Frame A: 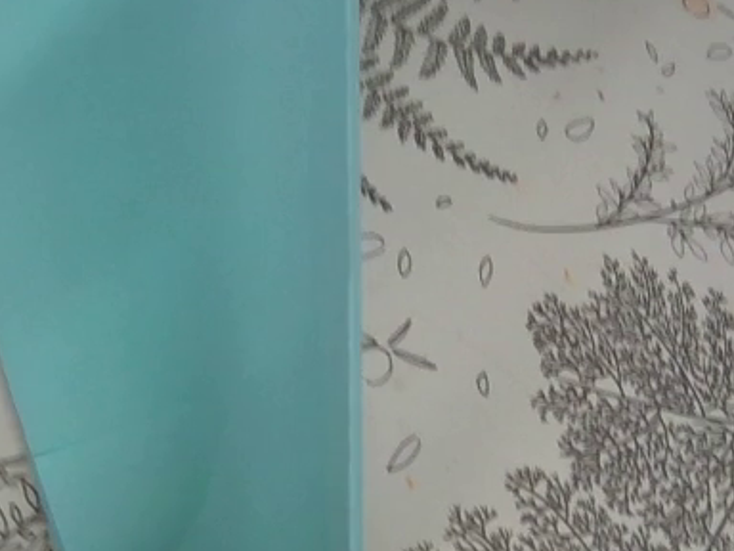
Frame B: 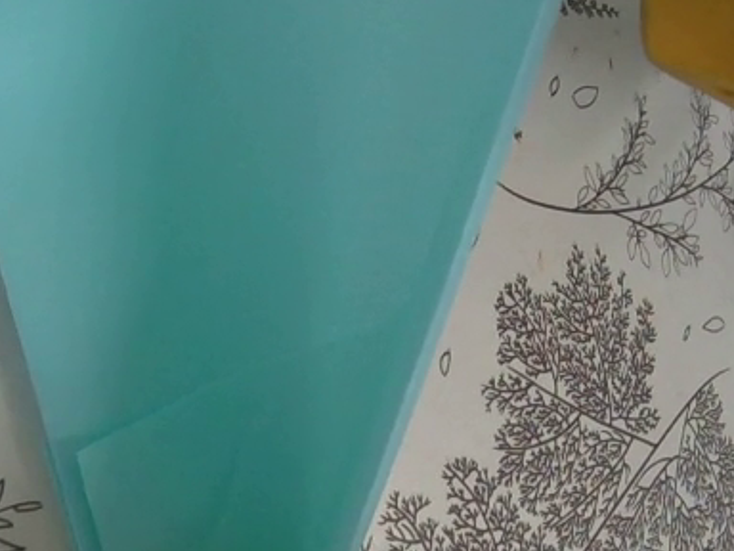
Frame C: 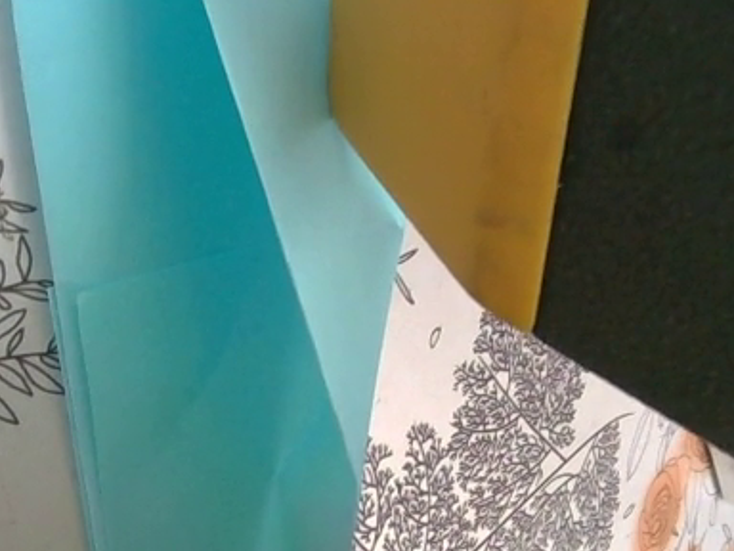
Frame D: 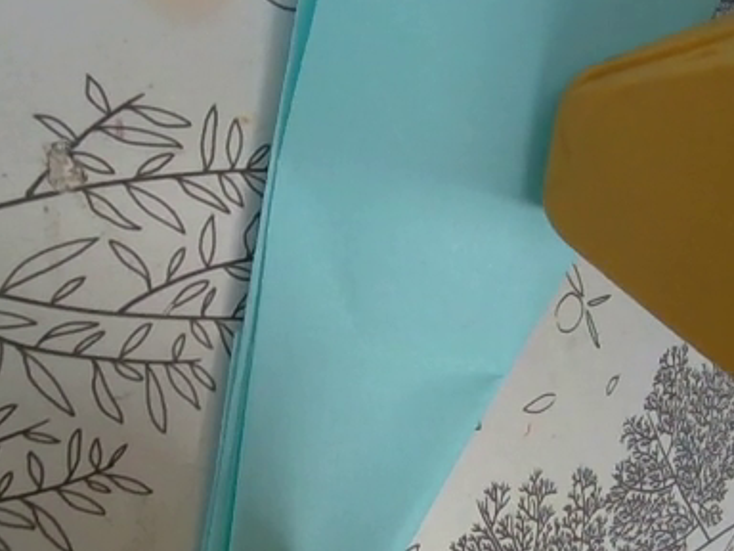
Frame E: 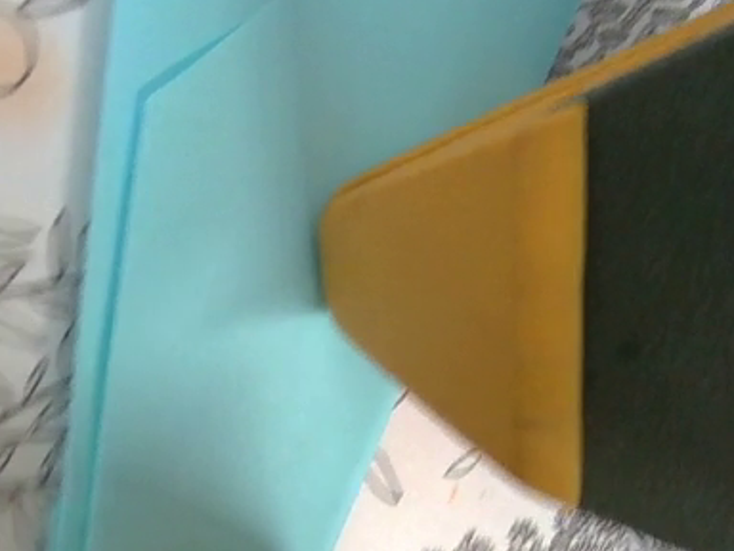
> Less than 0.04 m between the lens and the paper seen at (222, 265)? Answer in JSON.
{"result": false}
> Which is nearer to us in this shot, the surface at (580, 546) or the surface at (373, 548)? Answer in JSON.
{"result": "surface at (373, 548)"}
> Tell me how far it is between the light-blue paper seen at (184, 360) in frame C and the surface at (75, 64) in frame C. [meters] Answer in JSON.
{"result_m": 0.036}
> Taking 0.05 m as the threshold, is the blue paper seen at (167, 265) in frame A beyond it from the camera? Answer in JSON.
{"result": true}
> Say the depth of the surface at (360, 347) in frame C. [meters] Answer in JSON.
{"result_m": 0.115}
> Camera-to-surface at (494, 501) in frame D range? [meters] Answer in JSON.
{"result_m": 0.116}
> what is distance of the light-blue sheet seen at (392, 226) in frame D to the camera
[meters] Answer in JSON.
{"result_m": 0.089}
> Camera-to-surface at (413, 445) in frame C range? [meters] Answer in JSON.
{"result_m": 0.128}
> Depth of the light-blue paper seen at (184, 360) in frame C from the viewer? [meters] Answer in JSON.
{"result_m": 0.091}
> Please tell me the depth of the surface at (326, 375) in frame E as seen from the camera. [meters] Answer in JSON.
{"result_m": 0.095}
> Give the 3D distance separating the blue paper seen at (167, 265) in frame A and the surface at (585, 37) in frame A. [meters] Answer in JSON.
{"result_m": 0.112}
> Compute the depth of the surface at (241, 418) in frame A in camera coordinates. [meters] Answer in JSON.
{"result_m": 0.106}
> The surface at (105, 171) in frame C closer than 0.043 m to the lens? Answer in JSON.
{"result": false}
